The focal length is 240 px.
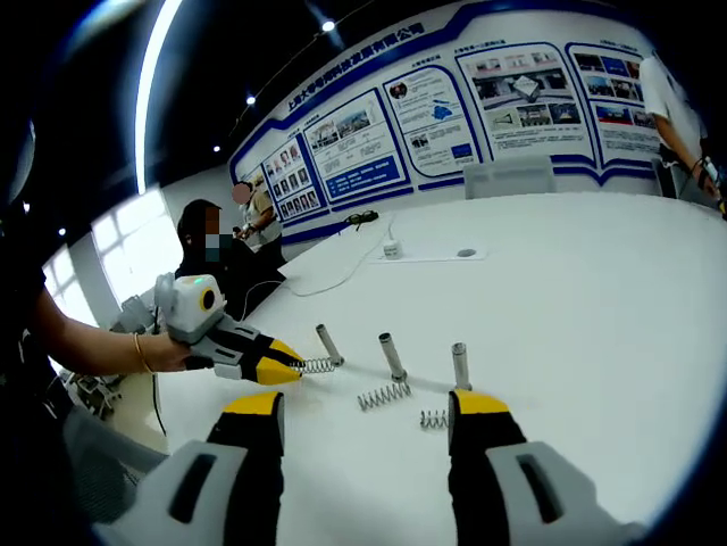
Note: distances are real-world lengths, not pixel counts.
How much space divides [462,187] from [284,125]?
2486mm

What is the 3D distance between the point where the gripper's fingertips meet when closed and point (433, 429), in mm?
91

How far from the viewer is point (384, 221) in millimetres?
1022

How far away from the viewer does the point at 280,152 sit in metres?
2.956

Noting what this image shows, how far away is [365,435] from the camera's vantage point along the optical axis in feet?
0.601

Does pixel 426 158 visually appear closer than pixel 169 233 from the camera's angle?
Yes

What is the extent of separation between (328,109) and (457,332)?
2850 millimetres

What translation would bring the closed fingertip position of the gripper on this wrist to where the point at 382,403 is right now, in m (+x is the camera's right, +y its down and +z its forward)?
(0.010, 0.057, 0.087)

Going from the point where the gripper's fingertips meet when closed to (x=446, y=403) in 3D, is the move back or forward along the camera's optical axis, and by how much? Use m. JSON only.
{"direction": "forward", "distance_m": 0.061}

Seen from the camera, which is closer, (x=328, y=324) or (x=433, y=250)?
(x=328, y=324)

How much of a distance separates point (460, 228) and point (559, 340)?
1.585 ft

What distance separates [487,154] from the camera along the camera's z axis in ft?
5.403

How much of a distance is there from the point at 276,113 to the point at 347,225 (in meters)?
1.995

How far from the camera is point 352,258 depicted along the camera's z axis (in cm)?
67.1

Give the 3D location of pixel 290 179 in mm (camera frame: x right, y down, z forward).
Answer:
(-1135, -1488, 3132)

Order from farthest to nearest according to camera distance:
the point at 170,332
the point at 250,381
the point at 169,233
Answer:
1. the point at 169,233
2. the point at 250,381
3. the point at 170,332

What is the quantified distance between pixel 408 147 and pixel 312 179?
142.8 cm

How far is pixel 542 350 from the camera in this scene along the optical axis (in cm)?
18.8

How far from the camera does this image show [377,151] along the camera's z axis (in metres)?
2.227

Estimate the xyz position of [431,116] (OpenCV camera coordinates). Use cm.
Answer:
(56.6, -147.7, 172.2)

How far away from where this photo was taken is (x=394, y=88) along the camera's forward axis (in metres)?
1.711

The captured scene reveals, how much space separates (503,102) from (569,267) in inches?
75.27

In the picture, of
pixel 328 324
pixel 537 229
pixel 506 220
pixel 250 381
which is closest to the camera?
pixel 250 381

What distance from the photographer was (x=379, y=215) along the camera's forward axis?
119.6 cm

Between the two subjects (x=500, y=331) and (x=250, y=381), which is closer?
(x=500, y=331)

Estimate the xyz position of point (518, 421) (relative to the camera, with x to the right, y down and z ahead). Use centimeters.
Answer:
(12.1, 11.3, 13.9)

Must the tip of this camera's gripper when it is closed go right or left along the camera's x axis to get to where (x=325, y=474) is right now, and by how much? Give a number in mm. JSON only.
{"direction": "left", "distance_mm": 40}
